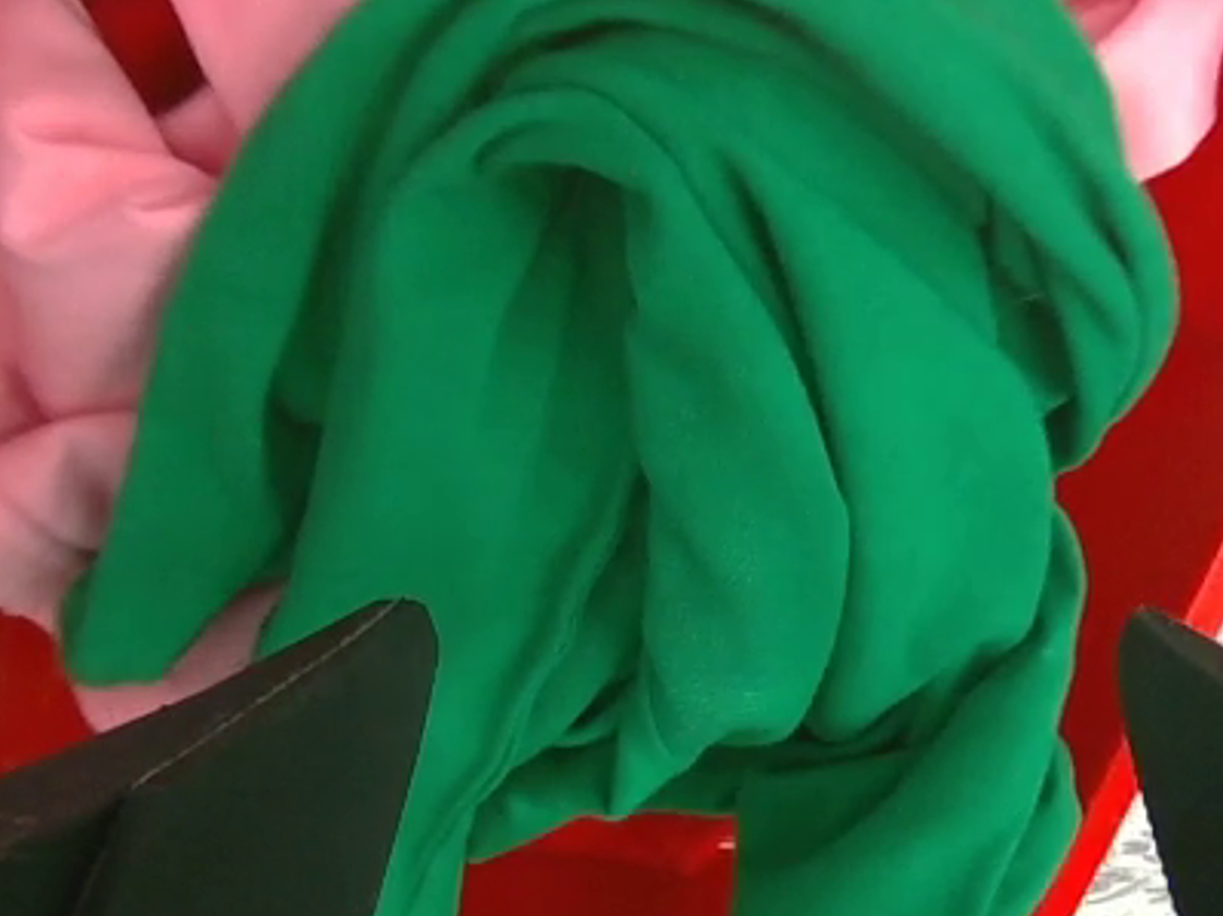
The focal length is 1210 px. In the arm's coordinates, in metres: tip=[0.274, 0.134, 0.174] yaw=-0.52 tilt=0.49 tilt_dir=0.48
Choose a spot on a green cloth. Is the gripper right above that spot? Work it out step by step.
Green cloth: at (660, 304)
Where the gripper would land: (691, 478)
Offset right in the picture ≈ -0.004 m
Offset up in the picture ≈ 0.029 m
Picture right, in the arm's axes = (cos(yaw), sin(yaw)) = (cos(-0.52), sin(-0.52)) = (0.868, -0.497)
Picture up, in the arm's axes = (-sin(yaw), cos(yaw)) = (0.497, 0.868)
Move = offset right × picture right + offset up × picture up = -0.004 × (0.868, -0.497) + 0.029 × (0.497, 0.868) = (0.011, 0.027) m
New position = tip + move = (0.274, 0.134) + (0.011, 0.027) = (0.285, 0.161) m
Distance to move = √(0.011² + 0.027²) = 0.029 m
Lined up (within 0.02 m)? 0.029 ≥ 0.02, so no
